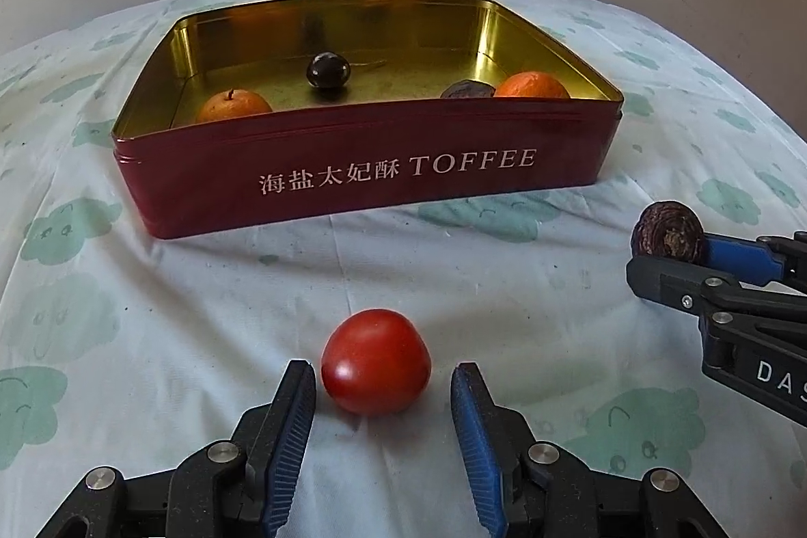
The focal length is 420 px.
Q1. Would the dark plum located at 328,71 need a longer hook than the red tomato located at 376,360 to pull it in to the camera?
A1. yes

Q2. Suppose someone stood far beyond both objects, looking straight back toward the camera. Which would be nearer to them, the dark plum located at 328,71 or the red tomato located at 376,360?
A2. the dark plum

